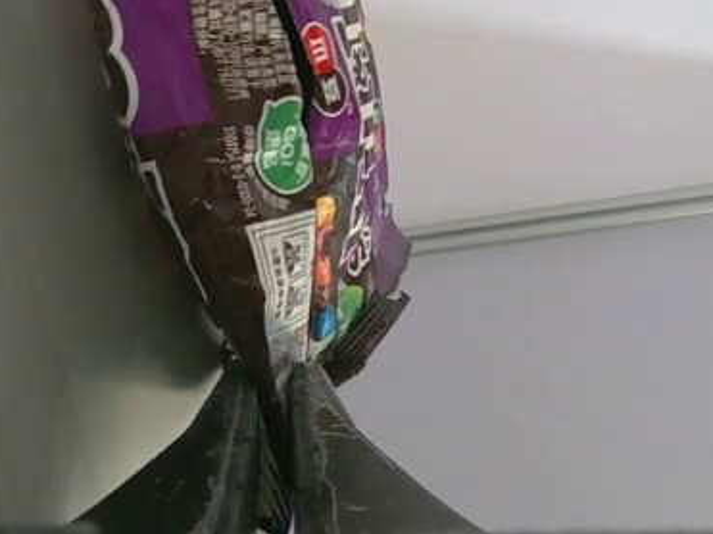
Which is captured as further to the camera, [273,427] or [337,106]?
[337,106]

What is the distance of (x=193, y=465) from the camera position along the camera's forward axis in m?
0.093

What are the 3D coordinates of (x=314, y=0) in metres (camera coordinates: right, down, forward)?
(-0.010, -0.058, 0.179)

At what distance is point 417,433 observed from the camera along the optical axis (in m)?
0.977

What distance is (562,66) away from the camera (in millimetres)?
611

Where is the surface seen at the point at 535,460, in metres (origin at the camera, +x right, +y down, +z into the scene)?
(0.195, 0.215, 0.934)

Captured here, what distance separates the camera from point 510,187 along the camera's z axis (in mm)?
884

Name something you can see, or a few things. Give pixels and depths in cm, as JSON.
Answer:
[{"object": "purple bag", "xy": [352, 102], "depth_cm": 18.5}]

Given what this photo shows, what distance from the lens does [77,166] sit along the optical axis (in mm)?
138

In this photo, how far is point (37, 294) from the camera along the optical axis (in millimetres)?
122

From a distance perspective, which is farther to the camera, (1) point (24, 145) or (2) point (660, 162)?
(2) point (660, 162)

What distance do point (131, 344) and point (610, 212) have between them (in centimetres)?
86.3

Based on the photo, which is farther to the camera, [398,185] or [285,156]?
[398,185]

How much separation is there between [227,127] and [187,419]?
7.1 cm

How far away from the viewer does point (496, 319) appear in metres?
0.976

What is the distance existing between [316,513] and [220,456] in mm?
19

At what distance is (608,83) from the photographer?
648 mm
